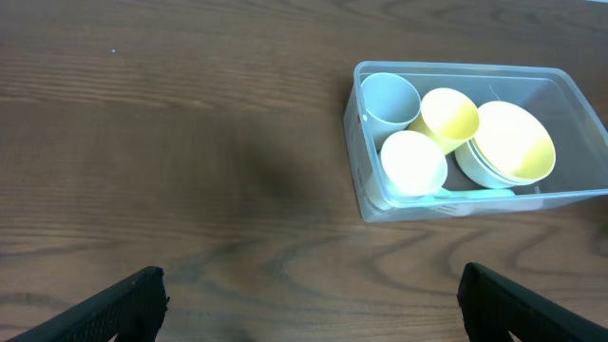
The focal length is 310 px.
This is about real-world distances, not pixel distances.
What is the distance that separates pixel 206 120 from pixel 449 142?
30.5 centimetres

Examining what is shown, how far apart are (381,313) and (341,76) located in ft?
1.11

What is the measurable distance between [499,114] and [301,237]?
0.32 m

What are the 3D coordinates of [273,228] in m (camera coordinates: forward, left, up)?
(0.363, 0.040, -0.067)

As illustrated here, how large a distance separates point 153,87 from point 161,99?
23 mm

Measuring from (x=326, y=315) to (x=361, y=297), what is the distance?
0.147ft

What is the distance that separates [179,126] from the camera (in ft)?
1.31

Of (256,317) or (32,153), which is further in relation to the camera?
(32,153)

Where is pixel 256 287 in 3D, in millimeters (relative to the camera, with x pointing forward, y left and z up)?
(332, 54, -125)

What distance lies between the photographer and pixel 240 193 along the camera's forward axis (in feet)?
1.23

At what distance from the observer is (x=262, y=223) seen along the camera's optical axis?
0.36 m

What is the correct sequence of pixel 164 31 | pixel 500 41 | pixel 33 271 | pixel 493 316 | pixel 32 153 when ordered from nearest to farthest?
pixel 493 316 < pixel 33 271 < pixel 32 153 < pixel 164 31 < pixel 500 41

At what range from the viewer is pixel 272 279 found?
33.8 centimetres

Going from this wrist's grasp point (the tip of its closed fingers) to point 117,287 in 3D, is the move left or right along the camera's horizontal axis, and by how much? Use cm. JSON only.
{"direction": "left", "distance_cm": 4.7}

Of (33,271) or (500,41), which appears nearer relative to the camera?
(33,271)

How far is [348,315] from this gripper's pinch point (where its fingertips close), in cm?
27.2

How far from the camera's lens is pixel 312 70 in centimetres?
47.8

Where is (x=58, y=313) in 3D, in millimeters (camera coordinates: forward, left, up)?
(294, 240, -136)

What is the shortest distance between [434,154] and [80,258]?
39.0 centimetres

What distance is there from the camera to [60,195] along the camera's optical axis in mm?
341

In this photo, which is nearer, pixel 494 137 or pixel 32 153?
pixel 32 153

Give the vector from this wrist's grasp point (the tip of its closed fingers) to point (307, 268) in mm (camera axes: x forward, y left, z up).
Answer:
(254, -1, -76)

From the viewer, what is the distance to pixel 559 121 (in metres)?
0.42

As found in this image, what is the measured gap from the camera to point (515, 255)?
39.7 centimetres

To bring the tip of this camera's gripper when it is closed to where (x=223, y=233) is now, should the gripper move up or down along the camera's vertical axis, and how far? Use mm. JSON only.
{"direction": "down", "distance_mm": 36}

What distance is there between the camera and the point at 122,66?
426 mm

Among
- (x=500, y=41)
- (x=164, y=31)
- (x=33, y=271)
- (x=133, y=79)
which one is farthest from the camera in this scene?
(x=500, y=41)
